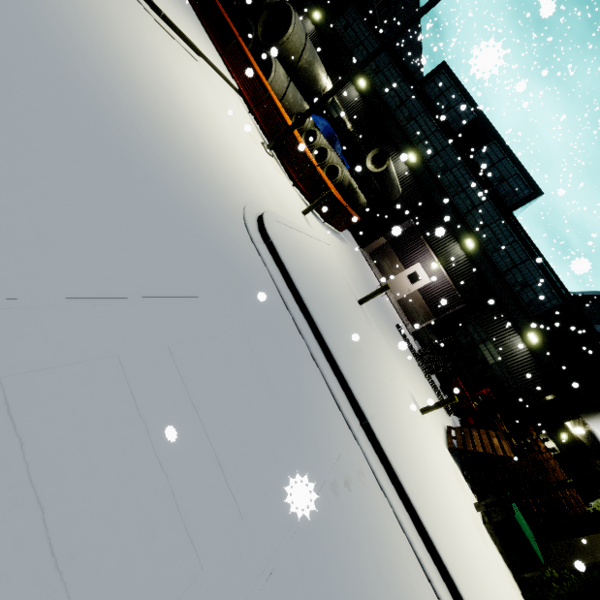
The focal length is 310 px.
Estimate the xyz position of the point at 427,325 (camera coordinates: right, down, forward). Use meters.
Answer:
(7.62, 1.50, 18.47)

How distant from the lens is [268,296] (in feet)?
19.3

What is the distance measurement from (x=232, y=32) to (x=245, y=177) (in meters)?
9.13

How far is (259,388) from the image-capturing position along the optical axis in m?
4.20

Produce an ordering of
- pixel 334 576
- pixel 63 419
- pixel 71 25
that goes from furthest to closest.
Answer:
1. pixel 71 25
2. pixel 334 576
3. pixel 63 419

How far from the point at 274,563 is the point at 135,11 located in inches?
472

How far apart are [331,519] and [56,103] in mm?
6292

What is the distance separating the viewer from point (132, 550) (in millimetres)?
2133

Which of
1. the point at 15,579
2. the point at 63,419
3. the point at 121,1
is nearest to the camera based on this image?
the point at 15,579

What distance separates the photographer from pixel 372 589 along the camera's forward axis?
3.99m

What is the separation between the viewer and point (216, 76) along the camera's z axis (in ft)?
37.8

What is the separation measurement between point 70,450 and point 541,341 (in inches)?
792

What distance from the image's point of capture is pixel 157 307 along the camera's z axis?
136 inches

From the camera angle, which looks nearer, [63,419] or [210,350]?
[63,419]

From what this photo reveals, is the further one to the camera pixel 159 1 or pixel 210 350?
pixel 159 1

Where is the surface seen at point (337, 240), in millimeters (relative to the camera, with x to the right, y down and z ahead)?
(1785, -2793, 14656)

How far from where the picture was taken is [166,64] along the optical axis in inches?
313

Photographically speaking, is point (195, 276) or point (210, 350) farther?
point (195, 276)

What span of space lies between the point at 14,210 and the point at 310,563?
14.9 ft

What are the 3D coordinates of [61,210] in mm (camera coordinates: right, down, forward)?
(-2371, -887, 3085)

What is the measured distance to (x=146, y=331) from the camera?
3176mm

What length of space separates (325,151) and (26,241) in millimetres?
14896

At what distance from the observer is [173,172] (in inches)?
211
